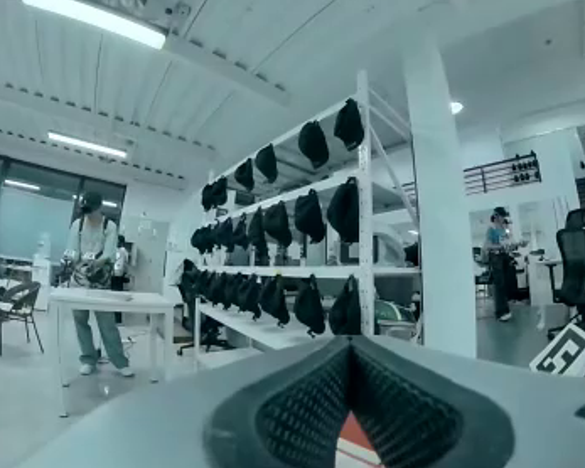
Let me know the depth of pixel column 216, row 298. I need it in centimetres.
I'd say 190 cm.
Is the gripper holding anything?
No object is clearly held, though something red and white shows between its fingers.
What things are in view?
Shelving, hanging black bags or caps, tables, chairs, people, ceiling lights, gripper fingers
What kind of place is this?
It is a bright indoor workspace, like a workshop or lab, with a pale floor and strip lights on the ceiling.
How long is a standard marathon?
A standard marathon is about 42.2 kilometres long.
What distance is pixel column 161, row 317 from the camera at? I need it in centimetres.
Pixel column 161, row 317 sits about 411 cm away.
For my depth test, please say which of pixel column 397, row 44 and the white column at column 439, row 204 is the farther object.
The farther one is pixel column 397, row 44.
